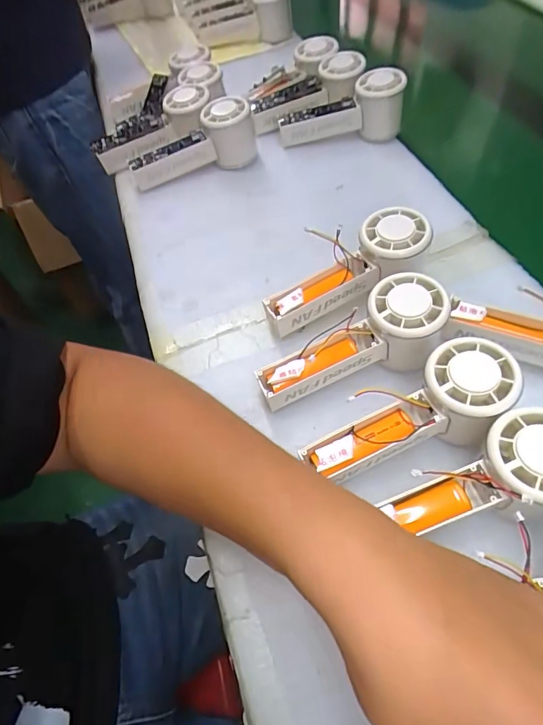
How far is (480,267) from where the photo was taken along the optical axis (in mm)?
404

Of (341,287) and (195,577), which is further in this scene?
(195,577)

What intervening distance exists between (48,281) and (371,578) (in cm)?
123.6

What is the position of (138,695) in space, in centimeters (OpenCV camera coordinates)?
(-11.3, 28.3, 37.3)

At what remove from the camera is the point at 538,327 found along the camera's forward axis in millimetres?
328

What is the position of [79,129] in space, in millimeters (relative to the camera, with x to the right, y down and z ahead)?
(-280, -338, 639)

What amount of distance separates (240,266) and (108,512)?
0.320m

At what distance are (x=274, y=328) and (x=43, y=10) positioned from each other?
602 millimetres

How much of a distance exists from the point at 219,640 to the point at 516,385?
38.4 centimetres

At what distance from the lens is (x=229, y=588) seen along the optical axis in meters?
0.278

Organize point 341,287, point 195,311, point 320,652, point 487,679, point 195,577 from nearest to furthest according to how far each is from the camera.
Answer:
point 487,679 < point 320,652 < point 341,287 < point 195,311 < point 195,577

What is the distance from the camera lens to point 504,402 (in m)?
0.269

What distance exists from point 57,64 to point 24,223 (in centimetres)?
48.1

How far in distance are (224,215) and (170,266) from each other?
0.268 ft

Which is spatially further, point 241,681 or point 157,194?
point 157,194

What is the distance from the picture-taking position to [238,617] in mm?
268

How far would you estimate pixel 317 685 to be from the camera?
23.8 cm

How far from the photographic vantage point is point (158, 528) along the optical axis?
0.465 metres

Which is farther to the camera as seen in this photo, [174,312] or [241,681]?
[174,312]

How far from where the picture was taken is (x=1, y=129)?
2.140 ft

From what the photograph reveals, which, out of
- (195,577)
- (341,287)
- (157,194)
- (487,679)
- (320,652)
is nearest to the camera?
(487,679)

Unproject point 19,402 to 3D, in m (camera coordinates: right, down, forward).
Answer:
(-0.143, 0.023, 0.249)

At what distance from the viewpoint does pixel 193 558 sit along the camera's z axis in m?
0.455
